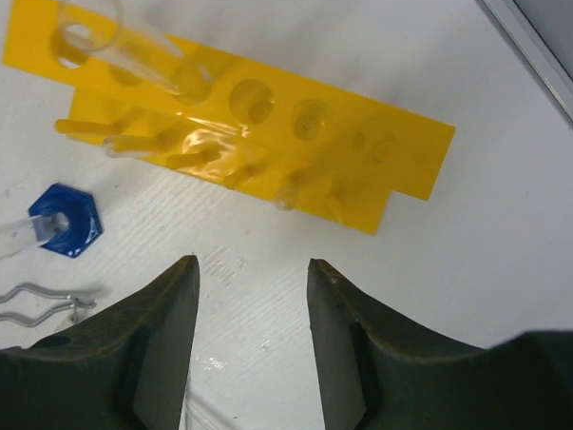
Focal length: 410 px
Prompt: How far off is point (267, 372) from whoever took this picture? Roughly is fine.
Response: The camera is 13 inches from point (267, 372).

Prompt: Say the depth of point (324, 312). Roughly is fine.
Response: Around 4 inches.

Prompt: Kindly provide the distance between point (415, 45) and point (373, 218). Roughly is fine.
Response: Approximately 5 inches.

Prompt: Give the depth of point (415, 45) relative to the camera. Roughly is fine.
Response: 11 inches from the camera.

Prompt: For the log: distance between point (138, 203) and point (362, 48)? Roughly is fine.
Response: The distance is about 8 inches.

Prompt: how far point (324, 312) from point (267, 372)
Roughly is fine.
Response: That's roughly 9 inches.

